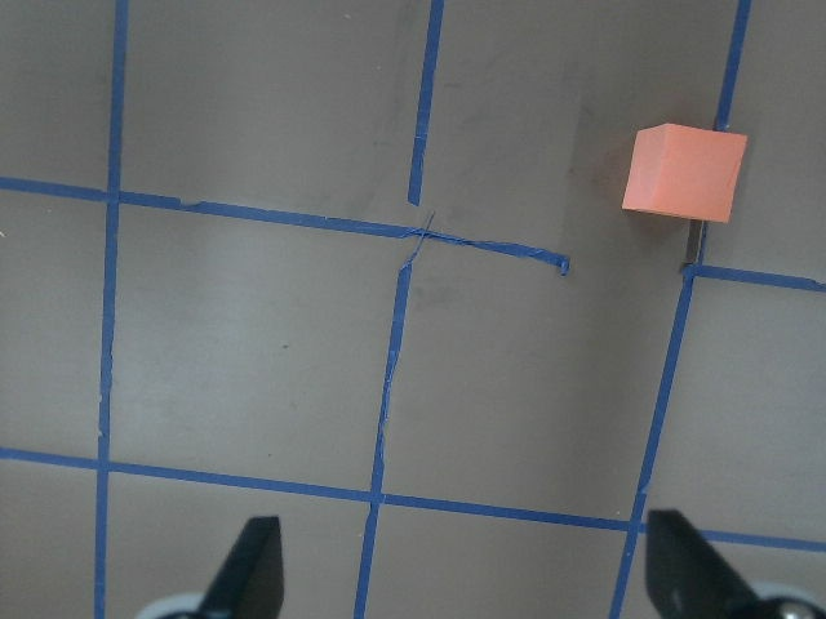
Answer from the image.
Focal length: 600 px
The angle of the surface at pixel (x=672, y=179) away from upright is 88°.
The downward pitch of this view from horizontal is 79°.
